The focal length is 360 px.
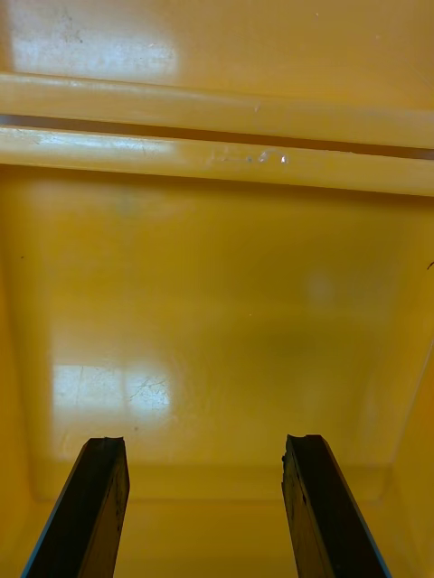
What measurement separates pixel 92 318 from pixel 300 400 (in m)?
0.165

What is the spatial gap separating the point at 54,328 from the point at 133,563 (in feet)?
0.628

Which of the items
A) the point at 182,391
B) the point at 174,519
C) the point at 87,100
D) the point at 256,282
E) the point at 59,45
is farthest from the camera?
the point at 174,519

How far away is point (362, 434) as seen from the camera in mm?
286

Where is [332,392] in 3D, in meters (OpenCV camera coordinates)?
(0.094, 0.086, 0.269)

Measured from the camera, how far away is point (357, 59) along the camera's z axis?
193 mm

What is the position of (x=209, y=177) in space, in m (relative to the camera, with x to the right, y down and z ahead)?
(0.000, -0.044, 0.151)

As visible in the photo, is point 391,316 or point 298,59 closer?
point 298,59

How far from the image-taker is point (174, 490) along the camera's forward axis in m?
0.296

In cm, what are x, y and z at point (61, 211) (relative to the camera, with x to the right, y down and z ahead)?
(-8.9, -4.1, 21.4)

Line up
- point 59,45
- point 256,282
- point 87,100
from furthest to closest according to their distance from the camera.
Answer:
point 256,282 → point 59,45 → point 87,100

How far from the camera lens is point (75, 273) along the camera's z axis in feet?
0.746

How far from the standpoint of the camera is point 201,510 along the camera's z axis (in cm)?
29.7

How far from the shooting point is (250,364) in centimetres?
25.7

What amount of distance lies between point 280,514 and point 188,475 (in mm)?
87

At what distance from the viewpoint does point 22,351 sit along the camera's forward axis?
24.6cm

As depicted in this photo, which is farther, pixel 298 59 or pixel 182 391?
pixel 182 391

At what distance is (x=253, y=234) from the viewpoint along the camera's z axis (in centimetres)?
22.4

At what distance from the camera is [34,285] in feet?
0.752

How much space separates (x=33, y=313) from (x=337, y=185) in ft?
0.661

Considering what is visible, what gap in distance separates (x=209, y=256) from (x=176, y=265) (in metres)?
0.022

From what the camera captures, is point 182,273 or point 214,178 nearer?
point 214,178
